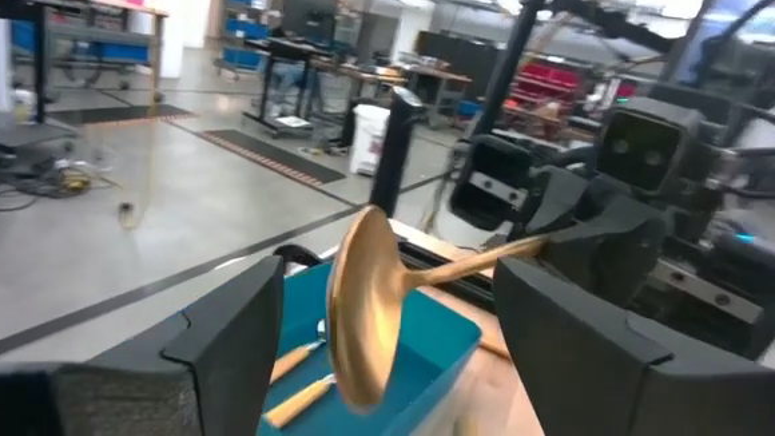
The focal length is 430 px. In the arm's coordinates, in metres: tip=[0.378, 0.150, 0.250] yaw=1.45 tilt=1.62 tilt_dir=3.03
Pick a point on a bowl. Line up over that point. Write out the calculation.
Bowl: pixel (368, 305)
Spot straight below the gripper: (379, 313)
Error right in the image ≈ -0.004 m
Error up in the image ≈ 0.001 m
Image right, in the arm's axes = (cos(yaw), sin(yaw)) = (cos(1.45), sin(1.45)) = (0.121, 0.993)
Image up, in the arm's axes = (-sin(yaw), cos(yaw)) = (-0.993, 0.121)
Move = error right × image right + error up × image up = -0.004 × (0.121, 0.993) + 0.001 × (-0.993, 0.121) = (-0.001, -0.004) m
Target = tip + move = (0.378, 0.150) + (-0.001, -0.004) = (0.377, 0.146) m
Distance to move = √((-0.001)² + (-0.004)²) = 0.004 m
Lined up already (within 0.02 m)? 0.004 < 0.02, so yes
